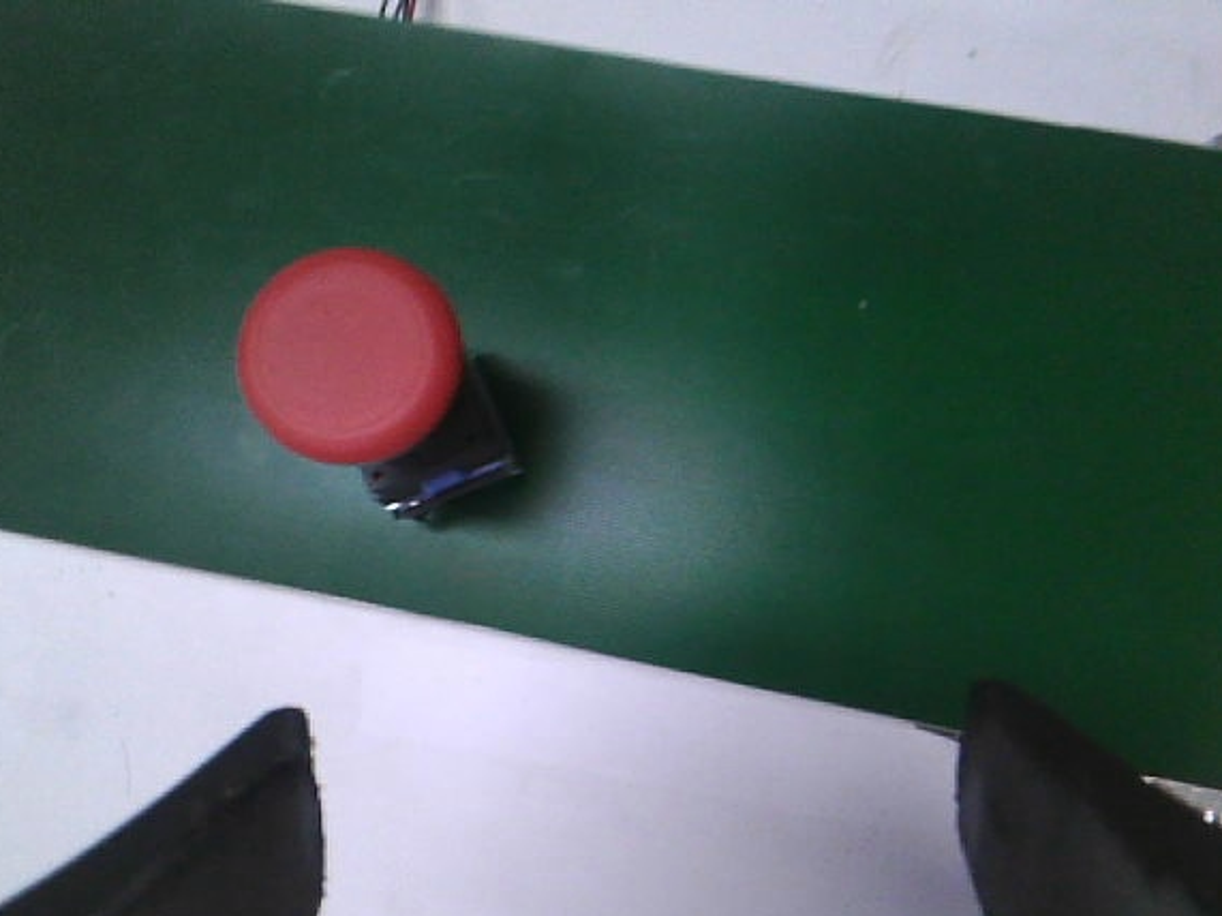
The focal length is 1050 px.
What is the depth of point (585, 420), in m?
0.25
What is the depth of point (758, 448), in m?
0.25
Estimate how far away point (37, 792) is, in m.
0.31
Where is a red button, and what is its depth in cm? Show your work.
Position in the image: (347, 352)
Edge pixels: (238, 356), (463, 356)
Size in pixels = 463 - 238 = 225 px
Physical size ≈ 3.9 cm
Distance = focal length · physical size / size in pixels = 1050 · 3.9 / 225 = 18.2 cm
